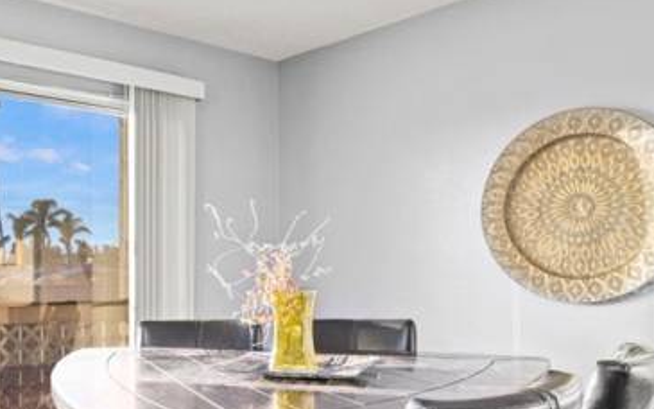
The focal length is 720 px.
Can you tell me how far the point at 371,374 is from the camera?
198cm

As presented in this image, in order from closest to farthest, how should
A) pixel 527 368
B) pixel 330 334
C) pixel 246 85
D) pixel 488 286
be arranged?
pixel 527 368, pixel 330 334, pixel 488 286, pixel 246 85

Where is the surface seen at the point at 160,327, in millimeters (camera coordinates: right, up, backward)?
(-667, -490, -2788)

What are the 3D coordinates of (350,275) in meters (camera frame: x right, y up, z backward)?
(0.11, -0.39, -3.91)

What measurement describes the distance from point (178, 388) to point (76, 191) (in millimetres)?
1913

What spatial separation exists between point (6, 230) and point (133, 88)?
0.95 m

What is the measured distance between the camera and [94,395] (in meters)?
1.58

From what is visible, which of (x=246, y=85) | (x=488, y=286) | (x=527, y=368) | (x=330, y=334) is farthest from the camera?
(x=246, y=85)

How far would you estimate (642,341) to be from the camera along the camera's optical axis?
9.36ft

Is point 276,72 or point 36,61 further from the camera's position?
point 276,72

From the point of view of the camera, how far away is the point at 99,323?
3.38m

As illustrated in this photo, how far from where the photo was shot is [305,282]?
13.5 ft

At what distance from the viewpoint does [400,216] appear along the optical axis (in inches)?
147

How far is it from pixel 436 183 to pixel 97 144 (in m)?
1.65

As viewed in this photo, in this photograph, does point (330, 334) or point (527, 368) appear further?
point (330, 334)

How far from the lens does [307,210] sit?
13.7ft

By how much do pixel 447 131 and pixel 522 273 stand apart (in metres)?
0.78

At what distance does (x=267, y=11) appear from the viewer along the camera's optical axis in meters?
3.54

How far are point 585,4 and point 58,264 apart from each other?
2.51m

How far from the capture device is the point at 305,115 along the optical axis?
4.22 meters

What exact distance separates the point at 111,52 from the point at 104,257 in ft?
3.28

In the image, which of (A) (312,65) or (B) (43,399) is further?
(A) (312,65)

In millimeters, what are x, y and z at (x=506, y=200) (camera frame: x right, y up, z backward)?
(755, 8, -3276)
